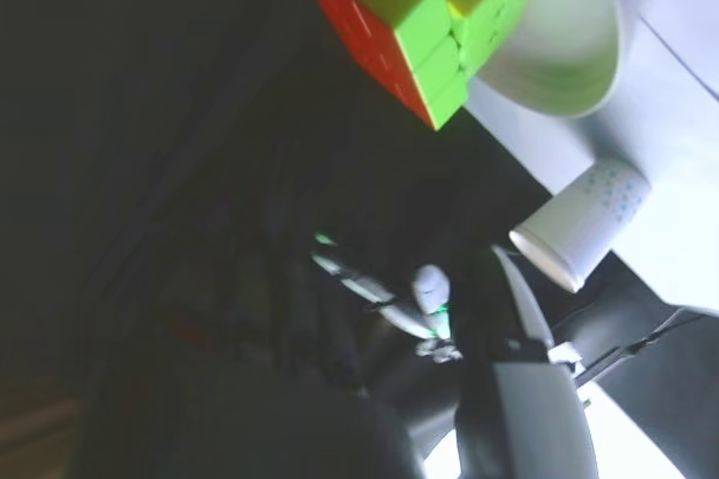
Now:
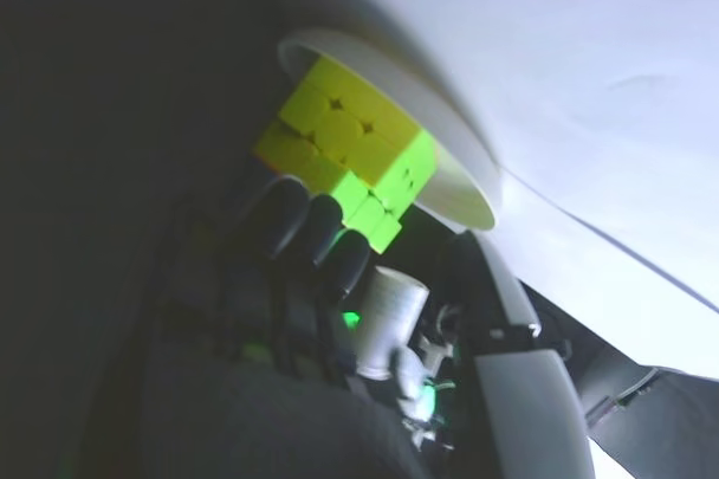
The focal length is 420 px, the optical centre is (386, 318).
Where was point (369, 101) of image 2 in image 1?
out of view
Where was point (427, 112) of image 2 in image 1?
out of view
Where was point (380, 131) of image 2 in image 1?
out of view
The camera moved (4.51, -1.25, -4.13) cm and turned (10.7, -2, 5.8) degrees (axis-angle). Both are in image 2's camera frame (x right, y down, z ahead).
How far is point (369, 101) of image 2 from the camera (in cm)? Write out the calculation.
Same point in image 1: out of view, so can't triangulate
Depth by eye ≈ 25.7 cm
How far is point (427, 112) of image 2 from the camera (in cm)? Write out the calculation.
Same point in image 1: out of view, so can't triangulate
Depth by eye ≈ 20.4 cm
